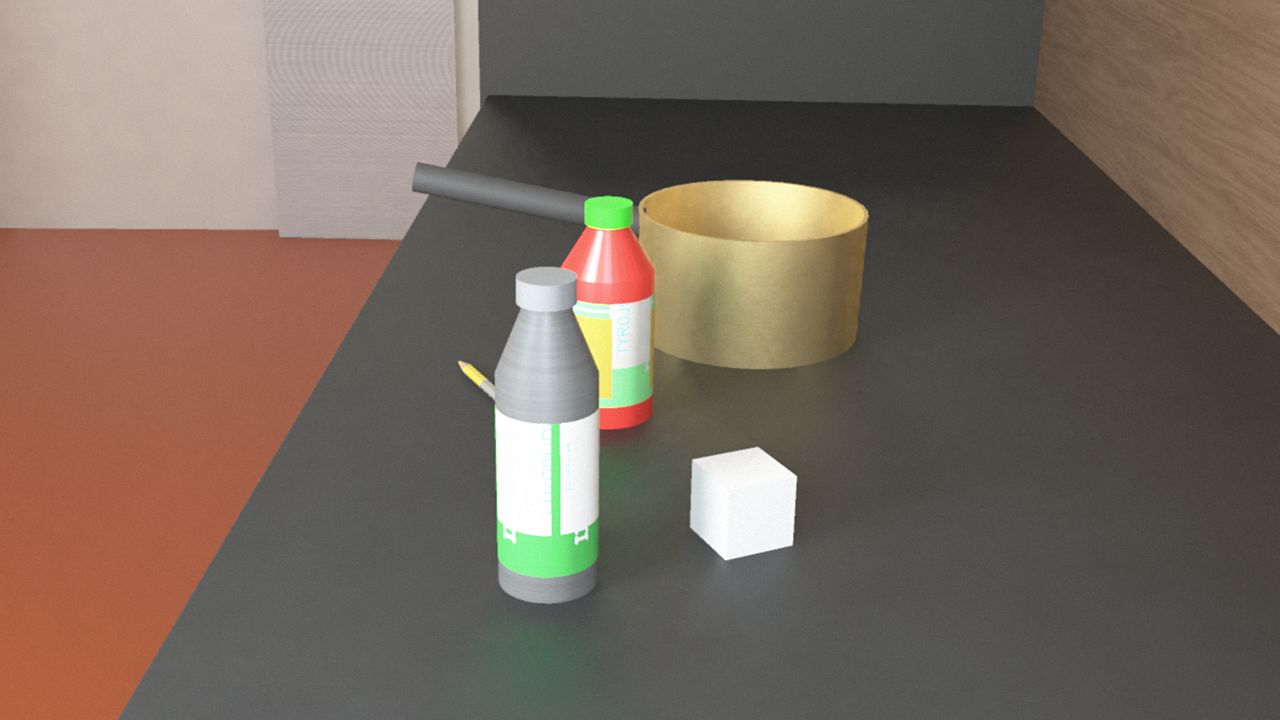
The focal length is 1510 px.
- Estimate how far from the lens the spot at column 804, row 311 is.
- 107.0 cm.
- Say whether the spot at column 483, row 334 is located less than 63 cm from the camera that shot this.
- No.
- Is the pencil at column 478, row 378 less than 150 cm out from the lens?
- Yes.
